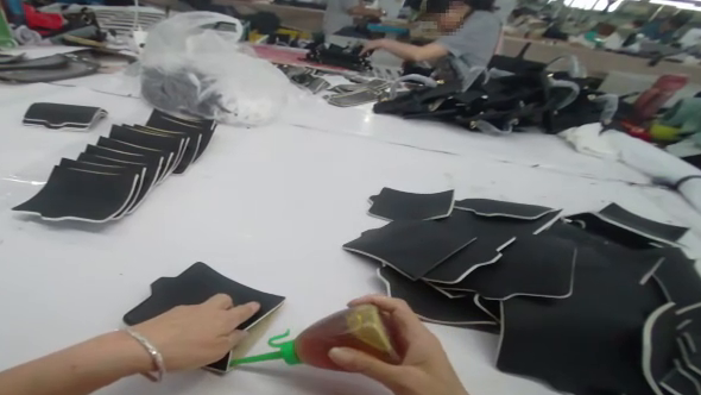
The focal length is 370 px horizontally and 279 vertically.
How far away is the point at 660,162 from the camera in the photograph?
1.116m

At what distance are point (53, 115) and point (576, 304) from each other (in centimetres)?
91.4

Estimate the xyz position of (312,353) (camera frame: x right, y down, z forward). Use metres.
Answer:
(-0.027, 0.159, 0.263)

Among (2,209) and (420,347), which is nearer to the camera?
(420,347)

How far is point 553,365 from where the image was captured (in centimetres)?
39.0

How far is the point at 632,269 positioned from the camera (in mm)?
507

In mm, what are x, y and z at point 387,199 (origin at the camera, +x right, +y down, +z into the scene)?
(57, 9, 658)

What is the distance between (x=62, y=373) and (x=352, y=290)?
0.990 feet

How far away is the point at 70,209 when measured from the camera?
1.347 feet

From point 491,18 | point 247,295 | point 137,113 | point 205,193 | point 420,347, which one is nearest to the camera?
point 420,347

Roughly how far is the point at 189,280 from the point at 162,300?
42mm

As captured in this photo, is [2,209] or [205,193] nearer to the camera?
[2,209]

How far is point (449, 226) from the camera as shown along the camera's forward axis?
0.567 metres

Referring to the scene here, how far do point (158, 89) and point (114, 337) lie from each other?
81.8cm

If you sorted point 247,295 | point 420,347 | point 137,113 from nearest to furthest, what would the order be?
point 420,347
point 247,295
point 137,113

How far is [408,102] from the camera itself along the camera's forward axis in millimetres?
1158

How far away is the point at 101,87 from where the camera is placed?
3.046ft

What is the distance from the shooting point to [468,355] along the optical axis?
0.390m

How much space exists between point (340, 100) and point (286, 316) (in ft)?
3.452

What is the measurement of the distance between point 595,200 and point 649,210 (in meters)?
0.113

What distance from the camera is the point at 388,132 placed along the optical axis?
104.1 cm

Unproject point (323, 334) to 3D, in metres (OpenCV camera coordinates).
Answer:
(-0.019, 0.138, 0.266)

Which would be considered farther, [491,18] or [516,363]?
[491,18]
